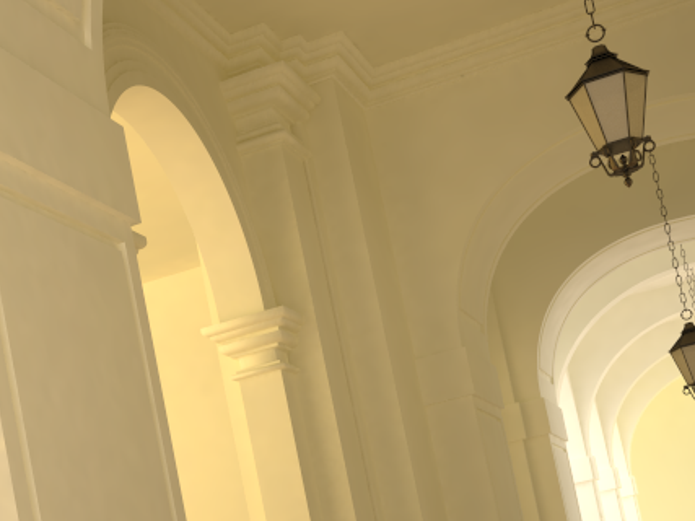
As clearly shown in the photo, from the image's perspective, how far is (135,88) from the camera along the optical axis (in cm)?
979

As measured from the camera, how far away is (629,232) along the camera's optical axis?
17140mm

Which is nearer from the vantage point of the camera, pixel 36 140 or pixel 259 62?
pixel 36 140

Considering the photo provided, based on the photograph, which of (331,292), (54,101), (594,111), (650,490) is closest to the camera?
(54,101)

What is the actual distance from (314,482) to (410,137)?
12.0ft

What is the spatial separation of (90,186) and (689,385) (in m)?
10.5

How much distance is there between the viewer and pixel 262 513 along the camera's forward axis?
11.2 metres

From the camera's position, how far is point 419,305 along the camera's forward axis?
1299cm

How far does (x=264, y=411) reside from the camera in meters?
11.0

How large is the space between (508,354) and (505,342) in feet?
0.46

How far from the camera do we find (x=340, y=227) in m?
12.3

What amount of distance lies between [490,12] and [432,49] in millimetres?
676

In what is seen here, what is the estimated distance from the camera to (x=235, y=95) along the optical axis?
1176 cm

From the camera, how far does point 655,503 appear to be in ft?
124

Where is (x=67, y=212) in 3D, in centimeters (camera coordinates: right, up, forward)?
(-105, 18, 543)

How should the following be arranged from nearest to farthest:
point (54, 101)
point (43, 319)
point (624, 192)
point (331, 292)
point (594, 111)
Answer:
point (43, 319)
point (54, 101)
point (594, 111)
point (331, 292)
point (624, 192)

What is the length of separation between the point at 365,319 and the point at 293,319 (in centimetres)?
107

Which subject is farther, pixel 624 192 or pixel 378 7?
pixel 624 192

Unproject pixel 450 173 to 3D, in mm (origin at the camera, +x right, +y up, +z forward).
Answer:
(886, 735, 13138)

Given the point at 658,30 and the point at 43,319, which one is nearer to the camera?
the point at 43,319

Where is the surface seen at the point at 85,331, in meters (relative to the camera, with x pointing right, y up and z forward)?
(-0.97, -0.25, 5.27)

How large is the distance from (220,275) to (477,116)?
3.22 metres

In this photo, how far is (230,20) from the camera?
1169cm
